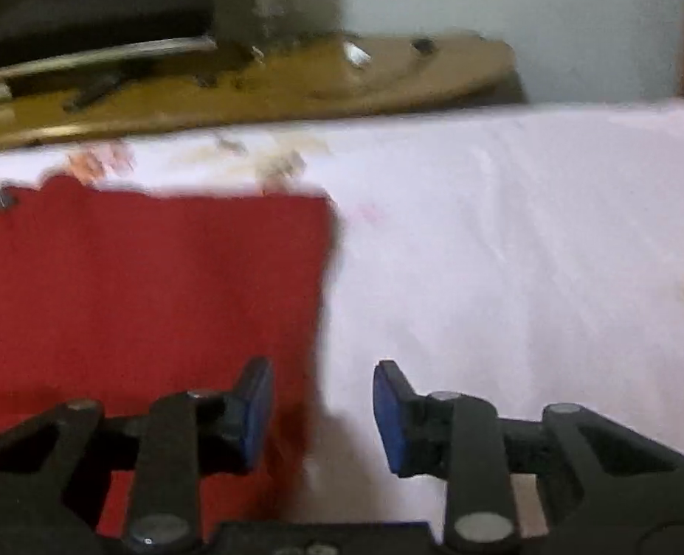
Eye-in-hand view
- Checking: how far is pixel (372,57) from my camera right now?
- around 0.920 metres
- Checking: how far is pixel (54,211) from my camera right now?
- around 0.287 metres
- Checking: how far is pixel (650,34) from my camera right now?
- around 1.047 metres
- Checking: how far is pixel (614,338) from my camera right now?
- around 0.219 metres
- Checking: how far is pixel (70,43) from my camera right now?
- around 0.760 metres
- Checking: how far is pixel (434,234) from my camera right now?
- around 0.283 metres
